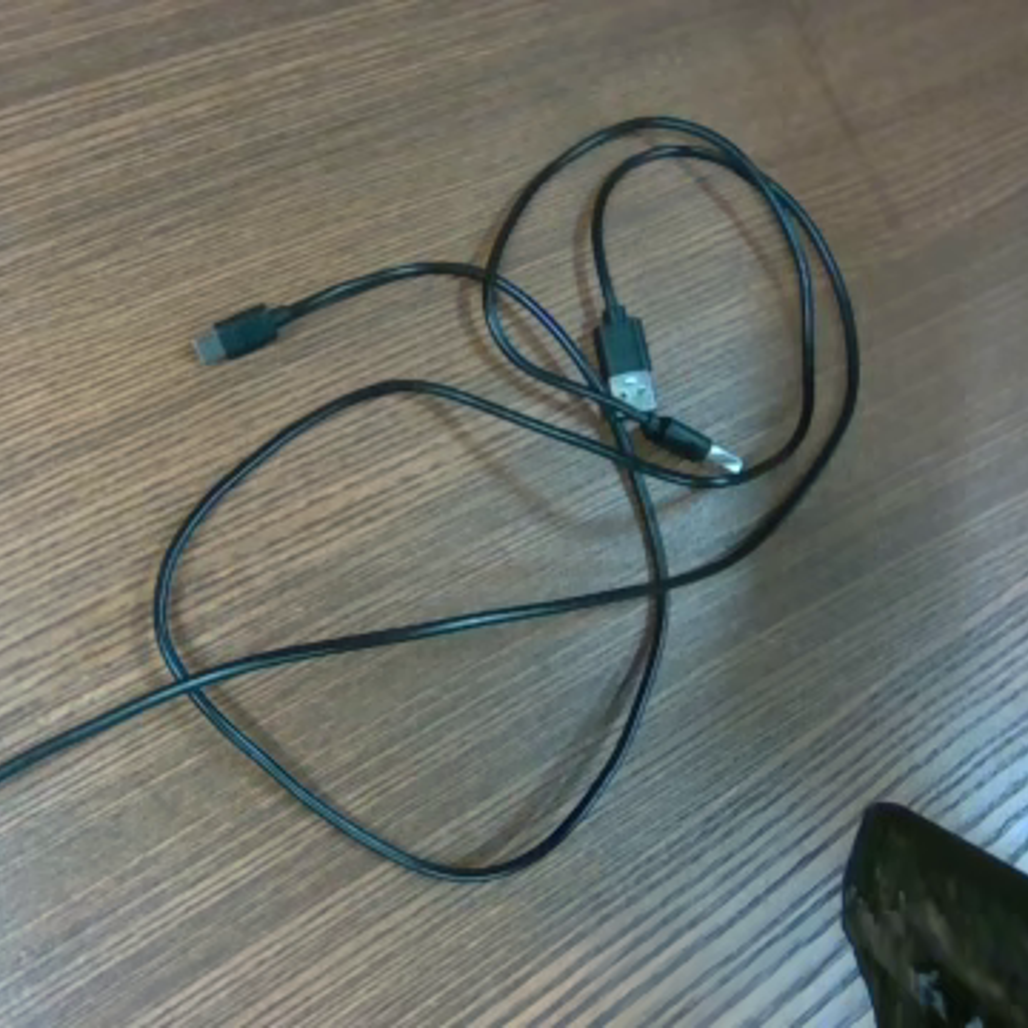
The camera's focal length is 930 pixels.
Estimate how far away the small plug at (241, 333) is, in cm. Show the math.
Physical size ≈ 2.6 cm
Edges: (197, 356), (281, 313)
Size in pixels = √((281 − 197)² + (356 − 313)²) = 94 px
Depth = focal length × physical size / size in pixels = 930 × 2.6 / 94 = 25.7 cm
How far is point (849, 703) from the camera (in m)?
0.289
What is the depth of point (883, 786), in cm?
28.6
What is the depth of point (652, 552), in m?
0.282
